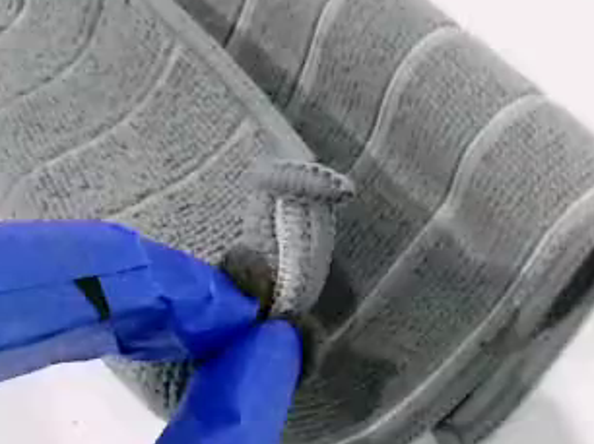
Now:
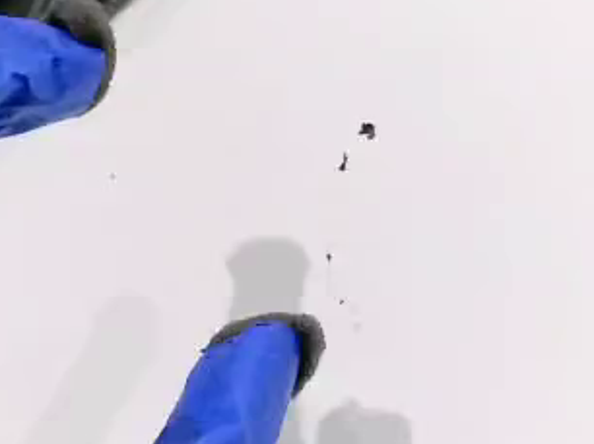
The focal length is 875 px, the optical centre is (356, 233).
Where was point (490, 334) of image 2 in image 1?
out of view
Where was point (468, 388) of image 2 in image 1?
out of view
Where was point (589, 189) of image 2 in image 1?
out of view
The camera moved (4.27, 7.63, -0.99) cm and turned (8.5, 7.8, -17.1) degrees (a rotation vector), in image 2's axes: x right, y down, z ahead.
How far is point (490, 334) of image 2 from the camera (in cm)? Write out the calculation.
Same point in image 1: out of view, so can't triangulate
Depth by eye ~ 16.5 cm
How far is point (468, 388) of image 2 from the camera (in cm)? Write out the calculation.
Same point in image 1: out of view, so can't triangulate
Depth by eye ~ 16.4 cm
